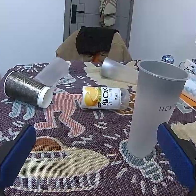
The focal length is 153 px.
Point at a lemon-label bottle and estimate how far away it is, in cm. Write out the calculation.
Location: (106, 98)
Edges: (81, 97), (129, 99)
Apparent span = √((129 - 81)² + (99 - 97)²) = 48 px
Real span ≈ 13.2 cm
Distance = focal length · real span / apparent span = 153 · 13.2 / 48 = 42.1 cm
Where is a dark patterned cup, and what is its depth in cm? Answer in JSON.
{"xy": [28, 89], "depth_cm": 38.9}
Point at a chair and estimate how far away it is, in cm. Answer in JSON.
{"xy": [68, 48], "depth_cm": 120.4}
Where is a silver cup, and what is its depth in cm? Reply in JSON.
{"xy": [116, 68], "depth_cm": 61.7}
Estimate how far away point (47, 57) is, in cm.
186.1
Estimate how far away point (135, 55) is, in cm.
194.4
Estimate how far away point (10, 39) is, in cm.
162.2
